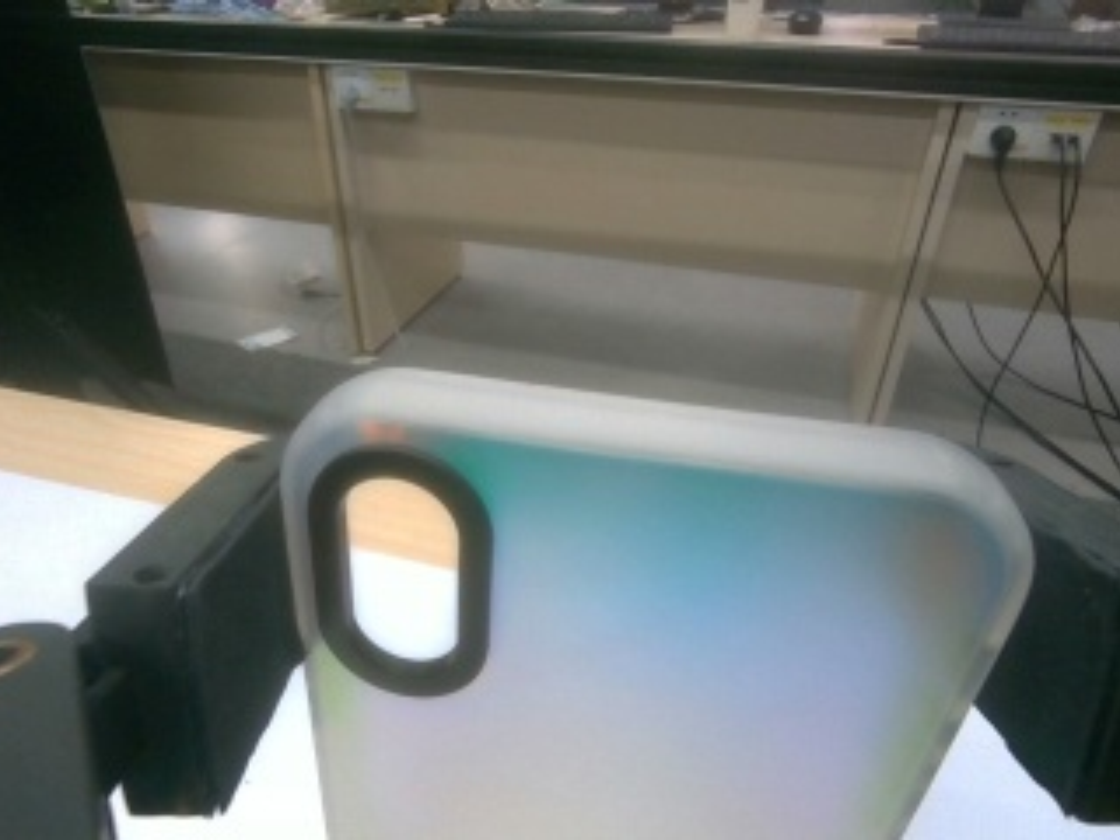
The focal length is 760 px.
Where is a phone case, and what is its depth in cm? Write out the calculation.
Location: (743, 575)
Opposite edges: (299, 605), (1020, 605)
Apparent size = 1020 - 299 = 721 px
Actual size ≈ 7.3 cm
Depth = focal length × actual size / apparent size = 760 × 7.3 / 721 = 7.7 cm
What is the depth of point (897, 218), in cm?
137.6
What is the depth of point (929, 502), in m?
0.07
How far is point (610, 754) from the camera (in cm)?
8.7
